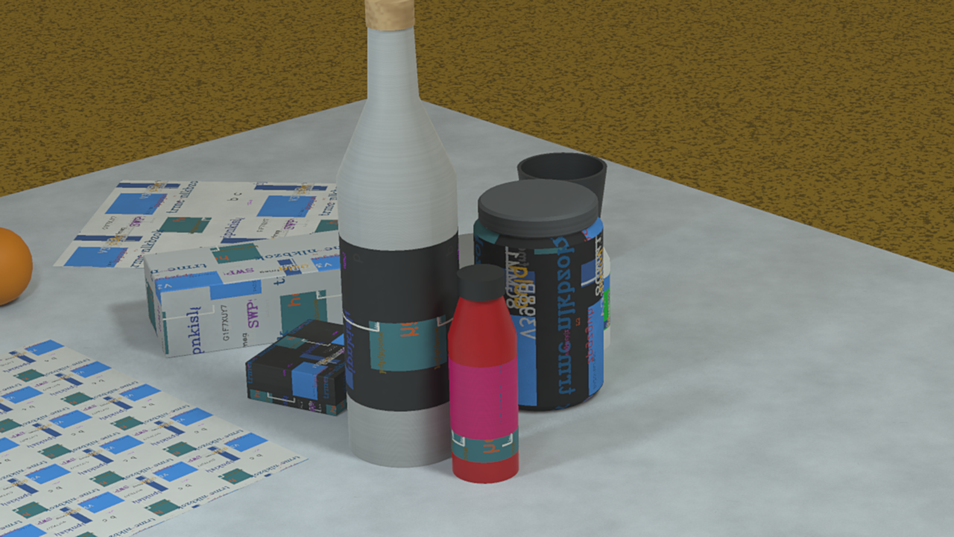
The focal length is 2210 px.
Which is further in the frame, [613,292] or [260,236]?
[260,236]

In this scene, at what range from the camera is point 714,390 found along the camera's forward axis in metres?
1.522

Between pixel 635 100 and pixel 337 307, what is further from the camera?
pixel 635 100

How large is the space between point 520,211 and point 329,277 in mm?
211

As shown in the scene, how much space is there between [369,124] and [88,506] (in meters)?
0.297

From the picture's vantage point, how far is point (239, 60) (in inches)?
218.99

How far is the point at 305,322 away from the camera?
1579 mm

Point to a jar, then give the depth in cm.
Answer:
(548, 285), 145.8 cm

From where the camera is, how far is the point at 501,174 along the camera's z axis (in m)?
1.959

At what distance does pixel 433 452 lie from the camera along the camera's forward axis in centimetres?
142.4

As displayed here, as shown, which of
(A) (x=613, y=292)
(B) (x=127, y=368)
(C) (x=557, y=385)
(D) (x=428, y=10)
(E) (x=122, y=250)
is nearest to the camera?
(C) (x=557, y=385)

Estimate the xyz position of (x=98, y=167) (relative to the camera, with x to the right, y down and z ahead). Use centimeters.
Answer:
(-82.4, -22.0, 479.8)

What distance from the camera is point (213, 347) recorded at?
1.604 meters

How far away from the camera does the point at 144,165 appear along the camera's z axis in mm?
2005

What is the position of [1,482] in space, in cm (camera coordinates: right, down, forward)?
(-30.5, 13.7, 141.7)

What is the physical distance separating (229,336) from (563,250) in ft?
0.948

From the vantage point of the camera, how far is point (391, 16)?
4.387 feet

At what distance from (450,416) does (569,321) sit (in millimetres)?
119
